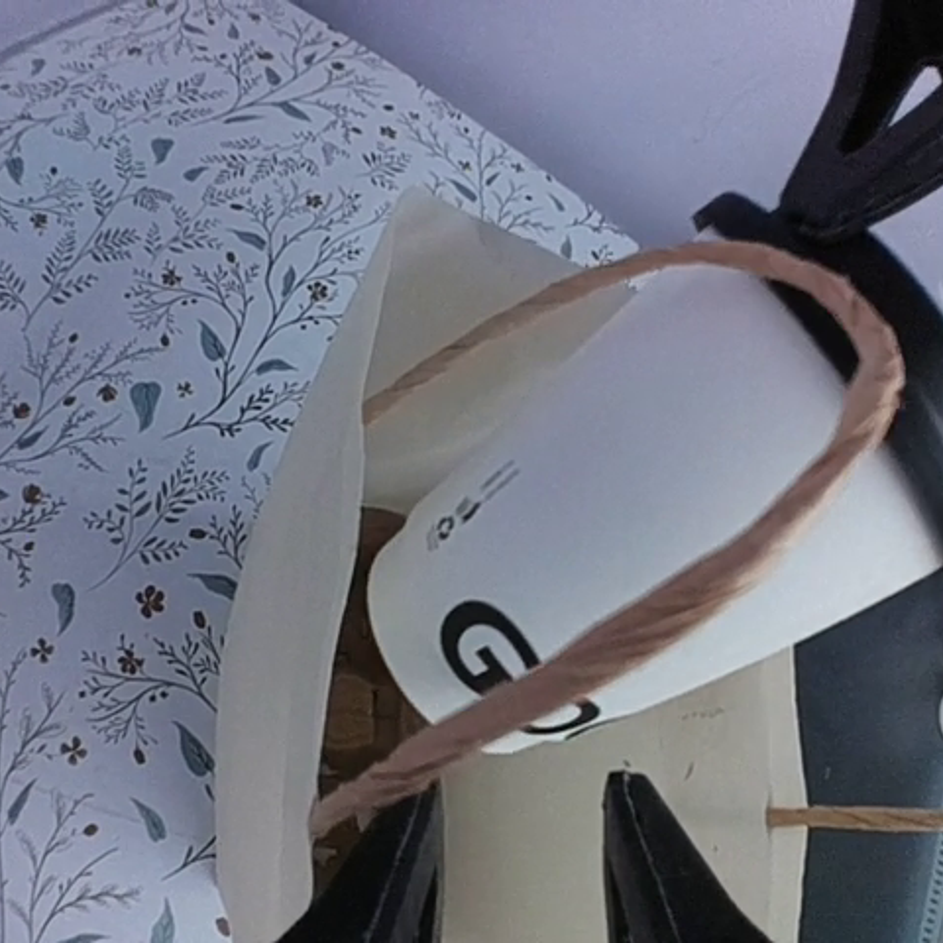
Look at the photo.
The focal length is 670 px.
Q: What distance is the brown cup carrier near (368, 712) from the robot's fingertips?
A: Roughly 24.4 cm.
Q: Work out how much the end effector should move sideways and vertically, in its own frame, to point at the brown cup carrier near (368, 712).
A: Left by 7.8 cm; down by 16.0 cm.
